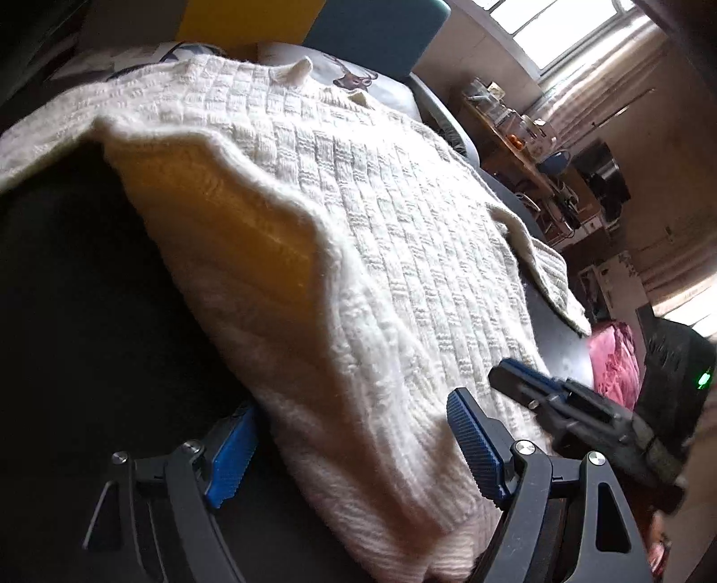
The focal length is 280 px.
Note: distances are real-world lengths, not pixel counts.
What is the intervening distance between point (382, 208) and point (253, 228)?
0.141 meters

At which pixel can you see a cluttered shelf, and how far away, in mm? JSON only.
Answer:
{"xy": [524, 134], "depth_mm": 881}

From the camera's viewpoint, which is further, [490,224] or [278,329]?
[490,224]

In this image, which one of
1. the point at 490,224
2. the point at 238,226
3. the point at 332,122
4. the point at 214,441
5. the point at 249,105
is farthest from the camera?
the point at 490,224

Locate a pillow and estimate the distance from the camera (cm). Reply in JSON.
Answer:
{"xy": [358, 80], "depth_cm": 51.3}

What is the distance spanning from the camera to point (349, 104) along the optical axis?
26.3 centimetres

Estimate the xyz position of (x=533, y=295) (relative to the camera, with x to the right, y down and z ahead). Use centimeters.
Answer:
(26.3, -2.1, 35.0)

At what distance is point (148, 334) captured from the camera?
110 mm

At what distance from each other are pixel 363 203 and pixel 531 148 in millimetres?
1331

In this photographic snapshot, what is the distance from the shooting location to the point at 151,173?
9.5cm

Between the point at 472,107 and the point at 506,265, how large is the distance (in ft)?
3.354

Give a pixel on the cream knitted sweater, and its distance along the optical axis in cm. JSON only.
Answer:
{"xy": [371, 250], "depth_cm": 19.1}

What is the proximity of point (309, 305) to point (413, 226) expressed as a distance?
156 mm

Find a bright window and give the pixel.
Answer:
(564, 32)

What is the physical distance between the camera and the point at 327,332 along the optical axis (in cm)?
10.6

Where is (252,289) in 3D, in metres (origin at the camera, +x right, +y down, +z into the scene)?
(-0.045, -0.009, 0.114)

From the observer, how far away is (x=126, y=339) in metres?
0.103

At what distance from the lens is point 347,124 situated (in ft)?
0.808

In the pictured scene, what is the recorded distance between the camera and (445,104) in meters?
0.977

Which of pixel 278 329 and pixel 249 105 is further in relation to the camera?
pixel 249 105

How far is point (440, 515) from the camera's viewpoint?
0.109m
